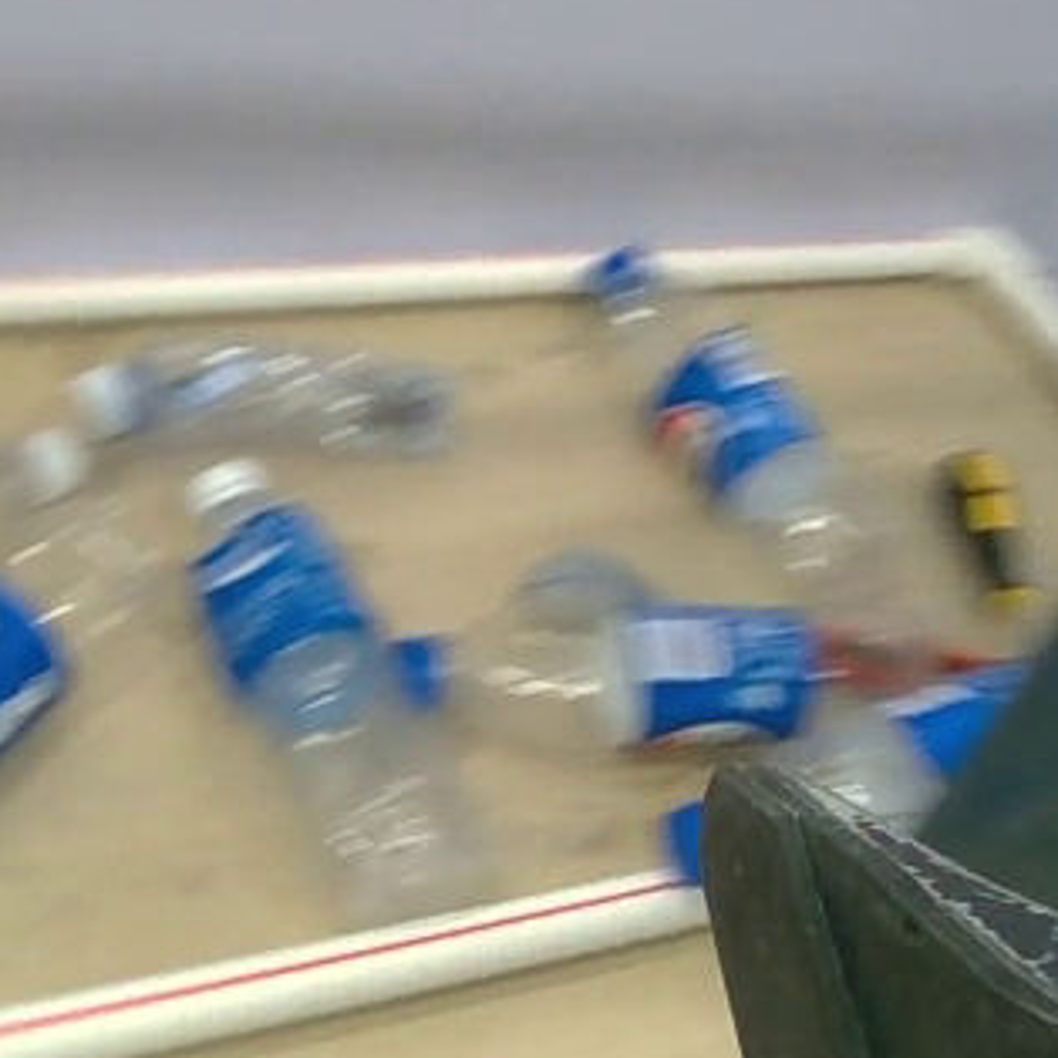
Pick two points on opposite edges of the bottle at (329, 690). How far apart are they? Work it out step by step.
Physical size ≈ 5.8 cm
Edge pixels: (260, 727), (391, 658)
Size in pixels = sqrt((391 - 260)^2 + (727 - 658)^2) = 148 px
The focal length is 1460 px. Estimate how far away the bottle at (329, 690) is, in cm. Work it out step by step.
Distance from the camera = focal length * physical size / size in pixels = 1460 * 5.8 / 148 = 57.2 cm
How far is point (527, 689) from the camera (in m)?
0.617
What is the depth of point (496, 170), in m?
0.784
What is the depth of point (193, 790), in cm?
56.8
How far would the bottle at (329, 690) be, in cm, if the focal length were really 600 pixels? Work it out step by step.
Distance from the camera = focal length * physical size / size in pixels = 600 * 5.8 / 148 = 23.5 cm
